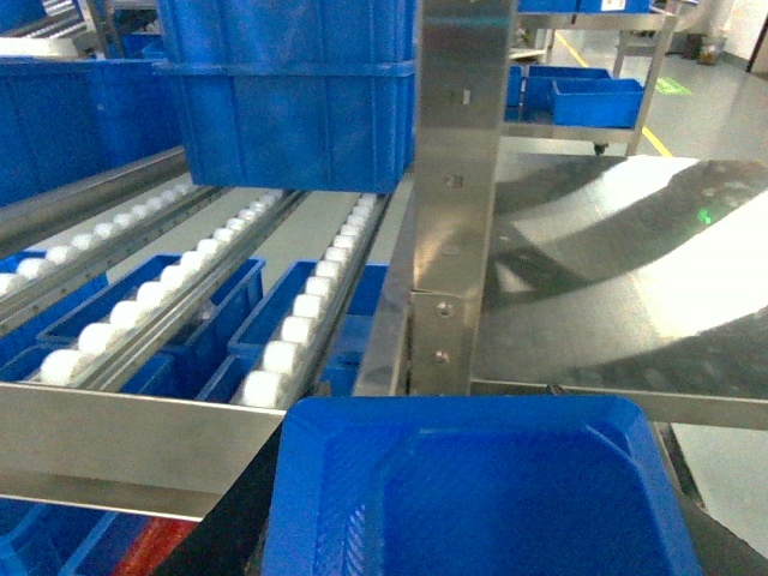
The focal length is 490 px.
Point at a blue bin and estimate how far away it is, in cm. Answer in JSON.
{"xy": [484, 486], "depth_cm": 6.2}
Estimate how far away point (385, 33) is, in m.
0.59
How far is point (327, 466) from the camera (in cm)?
6.5
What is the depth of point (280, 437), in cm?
7.5
